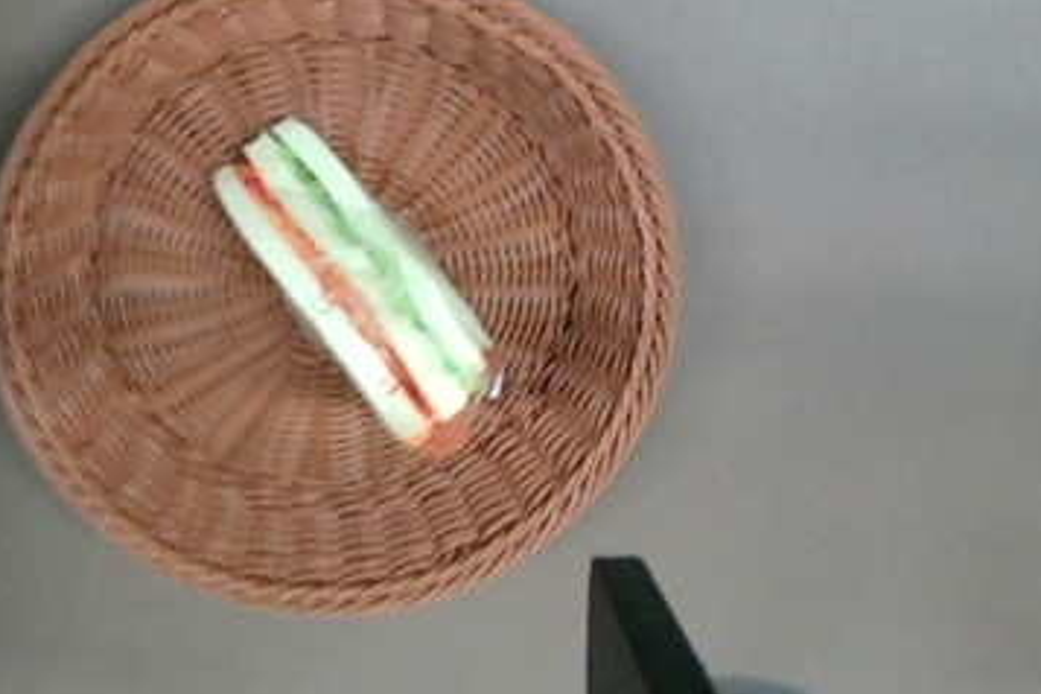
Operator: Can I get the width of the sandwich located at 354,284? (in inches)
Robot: About 2 in.
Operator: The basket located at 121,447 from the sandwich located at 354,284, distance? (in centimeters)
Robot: Just about 15 cm.
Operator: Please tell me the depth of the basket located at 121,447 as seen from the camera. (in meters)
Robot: Roughly 0.51 m from the viewpoint.
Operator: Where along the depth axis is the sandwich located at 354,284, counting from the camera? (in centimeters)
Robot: The camera is 44 cm from the sandwich located at 354,284.
